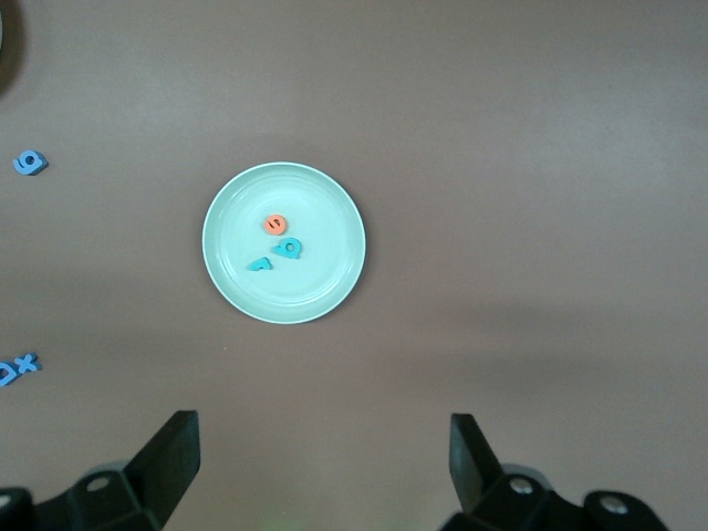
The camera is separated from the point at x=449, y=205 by 540 millimeters.
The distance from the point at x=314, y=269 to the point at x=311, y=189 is 100 millimeters.
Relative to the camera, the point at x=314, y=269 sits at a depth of 547 millimeters.
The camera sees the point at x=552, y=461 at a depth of 599 millimeters.
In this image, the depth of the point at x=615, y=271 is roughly 555 millimeters.
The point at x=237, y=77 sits 513 millimeters from the camera.
